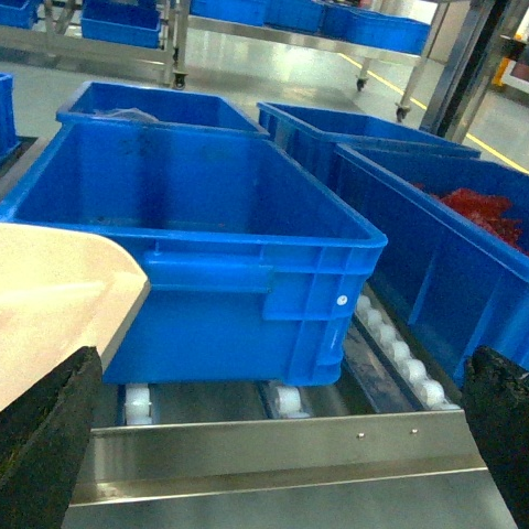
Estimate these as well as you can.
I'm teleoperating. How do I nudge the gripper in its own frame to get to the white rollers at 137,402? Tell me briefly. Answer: Roughly 0.099m left, 0.232m down and 0.210m forward.
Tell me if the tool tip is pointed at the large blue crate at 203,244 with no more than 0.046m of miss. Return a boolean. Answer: False
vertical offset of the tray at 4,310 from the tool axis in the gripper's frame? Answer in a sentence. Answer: Move the gripper 0.086m down.
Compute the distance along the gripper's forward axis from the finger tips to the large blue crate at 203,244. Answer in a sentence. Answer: It's 0.225m.
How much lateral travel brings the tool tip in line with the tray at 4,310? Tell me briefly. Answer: Probably 0.153m left.
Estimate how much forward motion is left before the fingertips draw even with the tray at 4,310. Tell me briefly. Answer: About 0.147m along the axis.
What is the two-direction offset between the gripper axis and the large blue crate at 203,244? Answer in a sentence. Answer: Move the gripper 0.034m left and 0.078m down.
